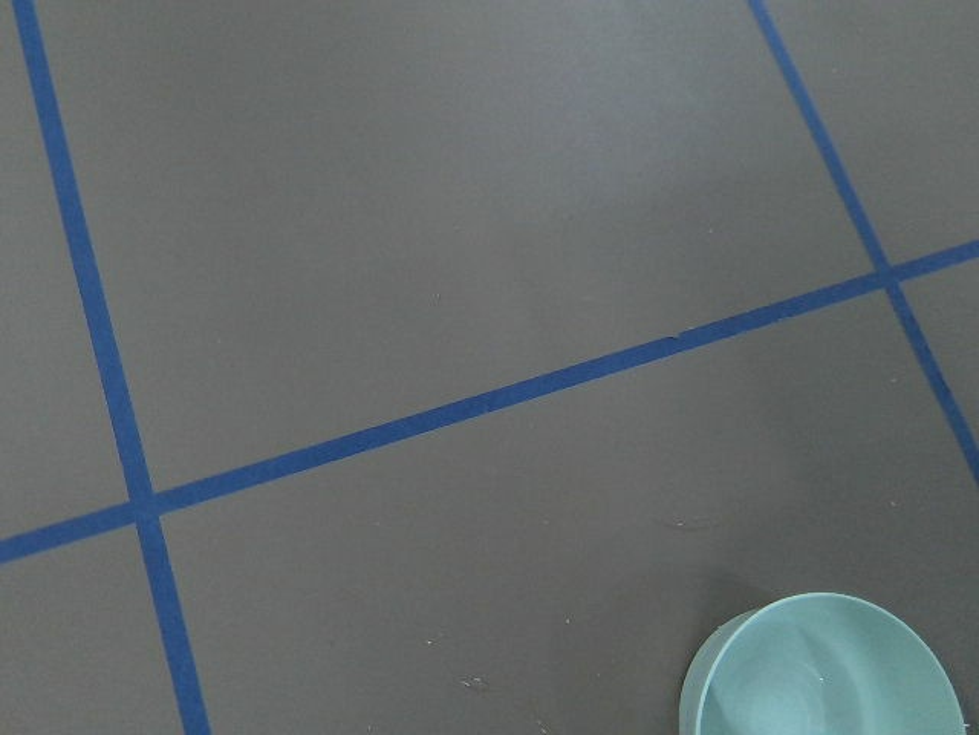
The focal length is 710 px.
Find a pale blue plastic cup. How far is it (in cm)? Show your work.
Location: (817, 662)
Edge pixels: (692, 663), (939, 663)
Size in pixels = 939 - 692 = 247 px
Actual size ≈ 11.3 cm
Depth = focal length × actual size / size in pixels = 710 × 11.3 / 247 = 32.5 cm
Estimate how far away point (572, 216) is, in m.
0.380
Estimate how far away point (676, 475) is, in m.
0.357
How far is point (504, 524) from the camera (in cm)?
33.9
